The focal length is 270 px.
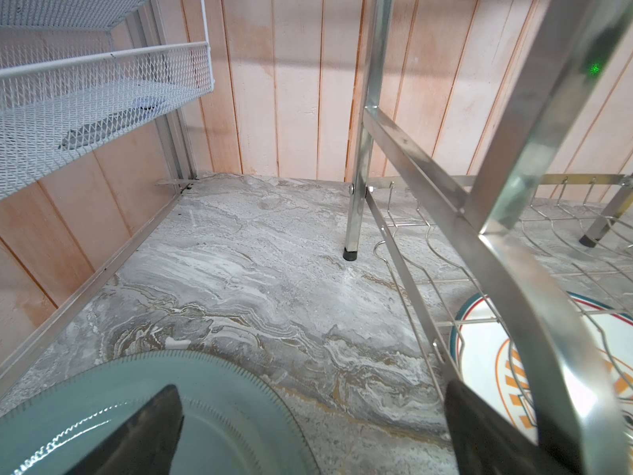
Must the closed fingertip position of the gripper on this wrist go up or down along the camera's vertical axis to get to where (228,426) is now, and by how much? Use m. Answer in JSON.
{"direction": "down", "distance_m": 0.060}

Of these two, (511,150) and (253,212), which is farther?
(253,212)

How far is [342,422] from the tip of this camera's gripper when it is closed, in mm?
110

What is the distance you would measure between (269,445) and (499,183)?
17.2cm

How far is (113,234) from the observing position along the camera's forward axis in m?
0.32

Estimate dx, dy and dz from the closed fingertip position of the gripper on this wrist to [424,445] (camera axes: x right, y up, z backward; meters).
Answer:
(0.072, -0.075, -0.078)

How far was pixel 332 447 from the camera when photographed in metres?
0.17

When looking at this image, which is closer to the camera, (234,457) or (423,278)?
(234,457)

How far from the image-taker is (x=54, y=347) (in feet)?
0.70

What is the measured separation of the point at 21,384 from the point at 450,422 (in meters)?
0.28

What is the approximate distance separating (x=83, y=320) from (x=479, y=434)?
30.2cm

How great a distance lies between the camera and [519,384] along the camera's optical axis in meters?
0.20

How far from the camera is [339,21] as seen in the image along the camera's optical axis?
352 mm

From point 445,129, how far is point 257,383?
416 mm

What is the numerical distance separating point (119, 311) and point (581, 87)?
318mm

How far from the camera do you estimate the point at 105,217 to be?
332 mm

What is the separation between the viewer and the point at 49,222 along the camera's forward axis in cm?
27.8

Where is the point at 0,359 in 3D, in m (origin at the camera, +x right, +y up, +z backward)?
(-0.249, -0.090, -0.204)

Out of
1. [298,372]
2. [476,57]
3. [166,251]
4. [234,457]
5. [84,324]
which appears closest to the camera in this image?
[234,457]

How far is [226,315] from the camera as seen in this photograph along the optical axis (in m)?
0.24

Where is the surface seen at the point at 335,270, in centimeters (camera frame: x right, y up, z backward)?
(2.0, -3.4, -28.9)

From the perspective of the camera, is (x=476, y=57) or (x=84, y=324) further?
(x=476, y=57)

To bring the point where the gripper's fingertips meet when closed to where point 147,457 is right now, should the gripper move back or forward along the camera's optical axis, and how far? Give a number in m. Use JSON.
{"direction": "back", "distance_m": 0.021}

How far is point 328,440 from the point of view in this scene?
17.2cm

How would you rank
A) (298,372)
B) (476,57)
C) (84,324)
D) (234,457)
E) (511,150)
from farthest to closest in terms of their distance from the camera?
(476,57)
(84,324)
(298,372)
(234,457)
(511,150)

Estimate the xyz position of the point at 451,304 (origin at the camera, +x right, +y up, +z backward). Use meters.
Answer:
(0.131, -0.061, -0.259)

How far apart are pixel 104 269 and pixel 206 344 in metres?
0.15
